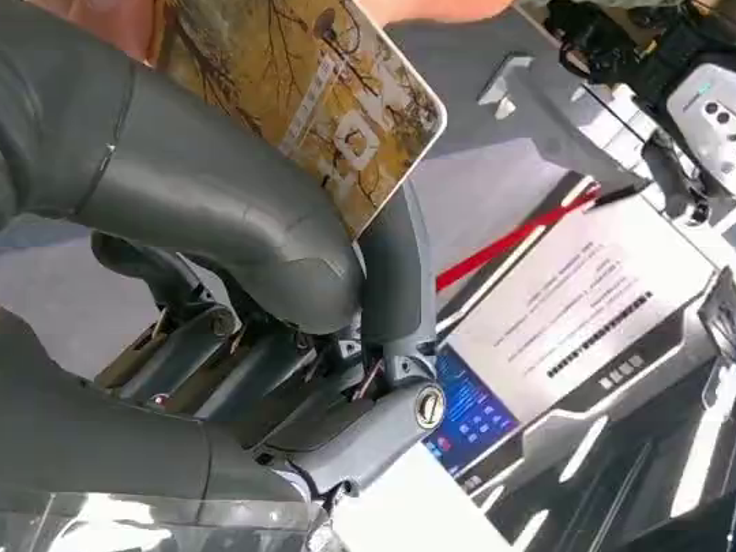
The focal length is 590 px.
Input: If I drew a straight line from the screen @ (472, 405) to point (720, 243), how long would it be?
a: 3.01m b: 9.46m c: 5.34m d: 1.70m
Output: a
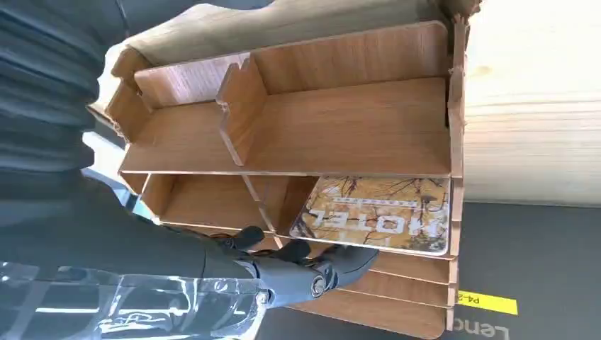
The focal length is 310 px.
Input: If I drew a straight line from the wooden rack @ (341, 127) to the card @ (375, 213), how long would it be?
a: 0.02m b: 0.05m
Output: b
